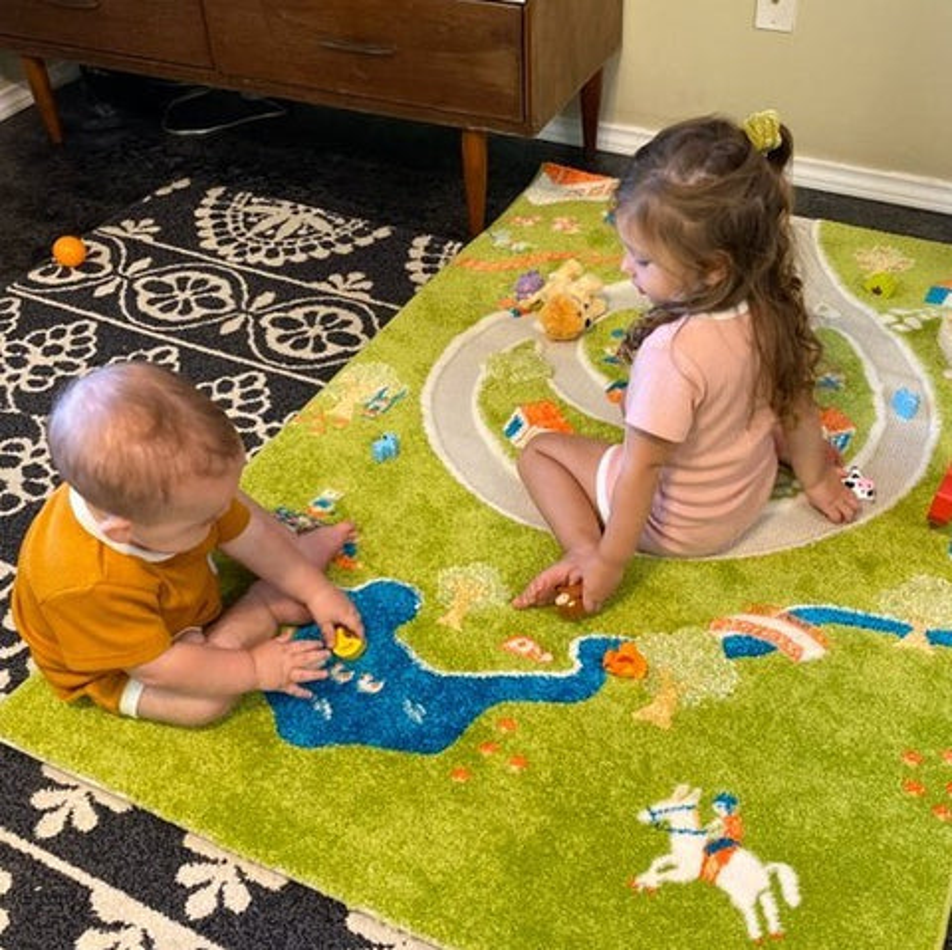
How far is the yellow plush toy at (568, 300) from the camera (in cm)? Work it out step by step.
Edge pixels: (542, 333), (599, 279)
Physical size ≈ 12.5 cm
Size in the image = √((599 − 542)² + (333 − 279)²) = 79 px
Focal length ≈ 1100 px
Distance = focal length × physical size ÷ size in the image = 1100 × 12.5 ÷ 79 = 174.1 cm
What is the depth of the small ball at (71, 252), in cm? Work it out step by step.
Edge pixels: (51, 252), (87, 252)
Physical size ≈ 6.5 cm
Size in the image = 87 − 51 = 36 px
Distance = focal length × physical size ÷ size in the image = 1100 × 6.5 ÷ 36 = 198.6 cm
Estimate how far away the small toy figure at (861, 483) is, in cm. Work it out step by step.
Edge pixels: (846, 468), (873, 500)
Physical size ≈ 5.6 cm
Size in the image = √((873 − 846)² + (500 − 468)²) = 42 px
Distance = focal length × physical size ÷ size in the image = 1100 × 5.6 ÷ 42 = 146.7 cm
